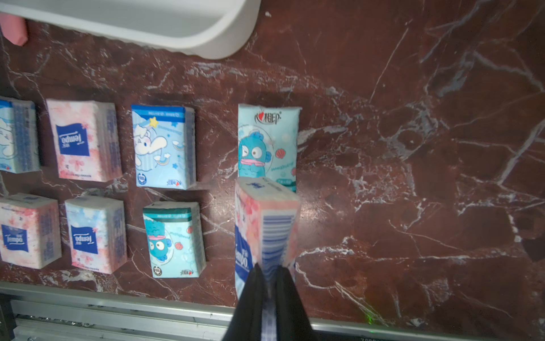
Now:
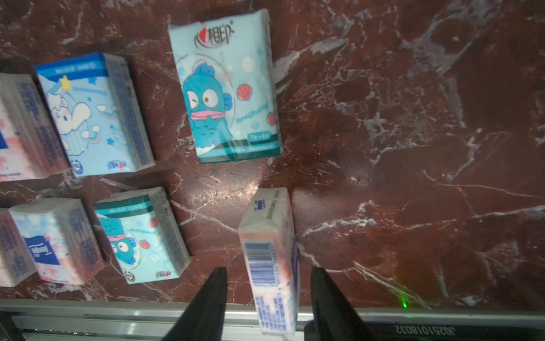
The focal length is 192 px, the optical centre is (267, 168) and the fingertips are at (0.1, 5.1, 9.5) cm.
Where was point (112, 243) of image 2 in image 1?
[151, 241]
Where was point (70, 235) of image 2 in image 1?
[111, 230]
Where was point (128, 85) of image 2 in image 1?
[192, 127]
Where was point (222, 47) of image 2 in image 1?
[272, 125]
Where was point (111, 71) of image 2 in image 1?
[186, 119]
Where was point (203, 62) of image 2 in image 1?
[257, 130]
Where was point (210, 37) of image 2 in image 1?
[265, 118]
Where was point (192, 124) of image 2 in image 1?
[240, 166]
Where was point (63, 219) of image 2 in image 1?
[110, 216]
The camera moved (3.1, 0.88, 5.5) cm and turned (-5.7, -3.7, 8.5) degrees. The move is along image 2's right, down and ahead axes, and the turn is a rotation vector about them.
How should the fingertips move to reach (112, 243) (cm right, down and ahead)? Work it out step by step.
Same point in image 1: (151, 241)
Lens distortion: small
With the camera's turn undone = (151, 241) rotated by (5.7, 3.7, -8.5) degrees = (181, 232)
Shift in x = 181 - 112 = 69 px
Pixels from centre = 181 - 267 = -86 px
Depth = (focal length × move right - pixels from centre × move ahead) / shift = (192 × 3.1 - (-86) × 5.5) / 69 = (595.2 - (-473)) / 69 = 1068.2 / 69 = 15.5 cm
Right of the camera ≈ -12.6 cm
Down from the camera ≈ 5.7 cm
From the fingertips = (right, down, depth) - fingertips = (-12.6, 5.7, 15.5) - (0.1, 5.1, 9.5) = (-12.7, 0.6, 6.0) cm
If I closed now, would that point be between the fingertips? no
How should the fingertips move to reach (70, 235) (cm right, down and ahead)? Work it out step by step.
Same point in image 1: (111, 230)
Lens distortion: small
With the camera's turn undone = (111, 230) rotated by (5.7, 3.7, -8.5) degrees = (143, 227)
Shift in x = 143 - 70 = 73 px
Pixels from centre = 143 - 267 = -124 px
Depth = (focal length × move right - pixels from centre × move ahead) / shift = (192 × 3.1 - (-124) × 5.5) / 73 = (595.2 - (-682)) / 73 = 1277.2 / 73 = 17.5 cm
Right of the camera ≈ -18.1 cm
Down from the camera ≈ 5.7 cm
From the fingertips = (right, down, depth) - fingertips = (-18.1, 5.7, 17.5) - (0.1, 5.1, 9.5) = (-18.2, 0.6, 8.0) cm
If I closed now, would that point be between the fingertips? no
